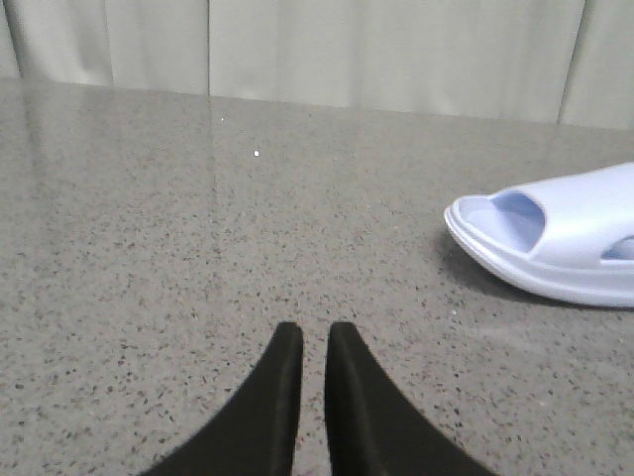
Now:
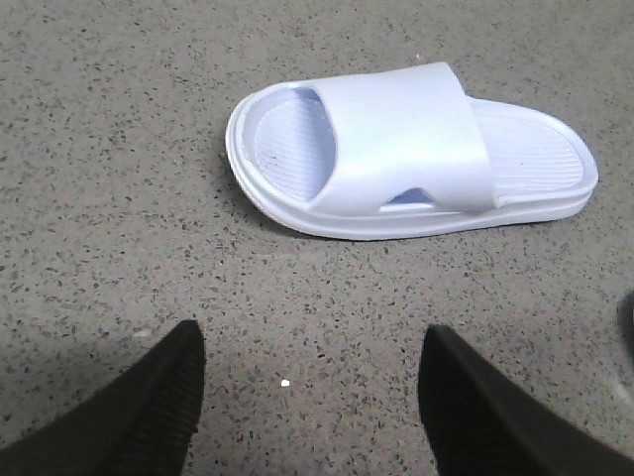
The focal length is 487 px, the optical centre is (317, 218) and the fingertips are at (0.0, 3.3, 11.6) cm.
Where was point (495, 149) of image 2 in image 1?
out of view
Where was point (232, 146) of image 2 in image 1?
[452, 220]
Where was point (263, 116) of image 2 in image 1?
[471, 212]
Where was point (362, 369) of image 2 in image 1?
[628, 404]
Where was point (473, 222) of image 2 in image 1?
out of view
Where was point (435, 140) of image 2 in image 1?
out of view
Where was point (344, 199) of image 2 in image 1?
[562, 249]
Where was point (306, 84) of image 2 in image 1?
[504, 193]
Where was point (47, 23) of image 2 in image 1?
[305, 188]
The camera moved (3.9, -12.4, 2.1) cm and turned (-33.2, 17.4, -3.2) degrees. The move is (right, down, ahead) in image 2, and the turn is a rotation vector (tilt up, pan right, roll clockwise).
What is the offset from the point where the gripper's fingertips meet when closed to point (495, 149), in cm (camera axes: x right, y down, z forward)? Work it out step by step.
Same point in image 1: out of view, so can't triangulate
Depth ≈ 29.8 cm
Right of the camera = (x - centre x) · depth / focal length = (495 - 317) · 29.8 / 487 = 10.9 cm
Down from the camera = (y - centre y) · depth / focal length = (149 - 218) · 29.8 / 487 = -4.2 cm
Offset = (right, down, depth) - fingertips = (10.9, -4.2, 29.8) - (0.0, 3.3, 11.6) = (10.9, -7.5, 18.2) cm
Between the fingers? no
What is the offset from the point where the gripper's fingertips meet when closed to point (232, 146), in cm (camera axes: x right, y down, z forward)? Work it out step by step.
Same point in image 1: (452, 220)
Lens distortion: small
Without the rotation = (452, 220) rotated by (33.2, -17.4, 3.2) degrees = (315, -88)
Parallax in y = -88 - 146 = -234 px
Pixels from centre = -88 - 218 = -306 px
Depth = (focal length · move down - pixels from centre · move ahead) / parallax = (487 · (-12.4) - (-306) · 2.1) / (-234) = (-6038.8 - (-642.6)) / (-234) = -5396.2 / (-234) = 23.1 cm
Right of the camera = (x - centre x) · depth / focal length = (232 - 317) · 23.1 / 487 = -4.0 cm
Down from the camera = (y - centre y) · depth / focal length = (146 - 218) · 23.1 / 487 = -3.4 cm
Offset = (right, down, depth) - fingertips = (-4.0, -3.4, 23.1) - (0.0, 3.3, 11.6) = (-4.0, -6.7, 11.5) cm
Between the fingers? no
